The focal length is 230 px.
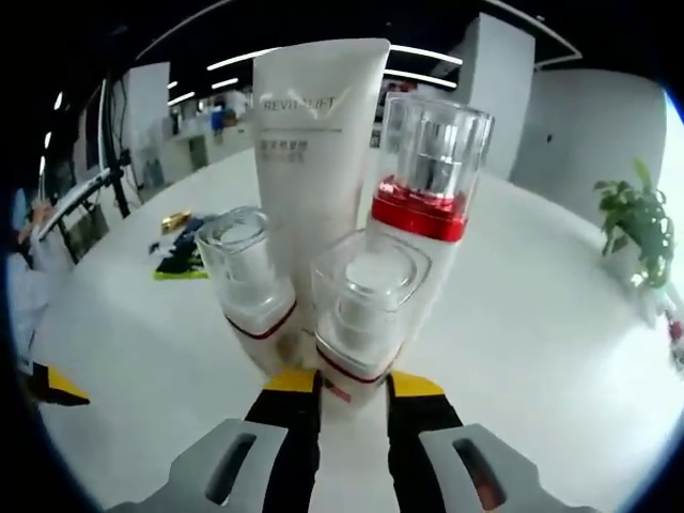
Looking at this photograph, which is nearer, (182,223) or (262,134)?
(262,134)

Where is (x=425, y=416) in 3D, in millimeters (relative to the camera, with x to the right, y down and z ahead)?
(26, 54, 66)

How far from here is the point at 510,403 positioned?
0.417 ft

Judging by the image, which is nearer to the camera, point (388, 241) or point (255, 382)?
point (388, 241)

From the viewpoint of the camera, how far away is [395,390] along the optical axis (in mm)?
83

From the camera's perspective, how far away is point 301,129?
69mm

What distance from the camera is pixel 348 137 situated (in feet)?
0.222

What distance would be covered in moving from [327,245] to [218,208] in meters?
0.351

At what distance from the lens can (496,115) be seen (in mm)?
1747

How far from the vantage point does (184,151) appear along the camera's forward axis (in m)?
2.164

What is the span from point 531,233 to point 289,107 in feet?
1.707

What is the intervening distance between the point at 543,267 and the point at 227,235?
421mm

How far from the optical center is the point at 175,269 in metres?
0.213

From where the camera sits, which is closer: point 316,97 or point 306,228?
point 316,97

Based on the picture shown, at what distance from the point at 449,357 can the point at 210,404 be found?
190 mm

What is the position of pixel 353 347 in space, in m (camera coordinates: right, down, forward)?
(0.000, 0.026, 0.069)

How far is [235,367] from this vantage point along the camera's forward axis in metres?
0.142

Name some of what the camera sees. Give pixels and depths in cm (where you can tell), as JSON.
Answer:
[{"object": "potted plant", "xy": [636, 230]}, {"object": "tall white tube", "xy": [321, 160], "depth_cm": 7.3}]
